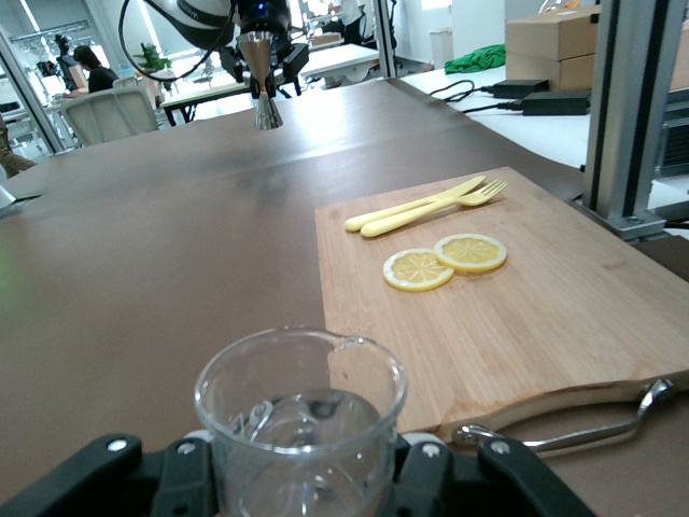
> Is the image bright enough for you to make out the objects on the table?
Yes, the scene is well lit and the objects on the table are clearly visible.
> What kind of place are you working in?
An office or robotics lab
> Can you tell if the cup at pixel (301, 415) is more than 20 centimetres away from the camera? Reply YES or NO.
NO
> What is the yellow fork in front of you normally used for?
Eating food
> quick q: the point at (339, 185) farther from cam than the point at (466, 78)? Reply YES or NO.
NO
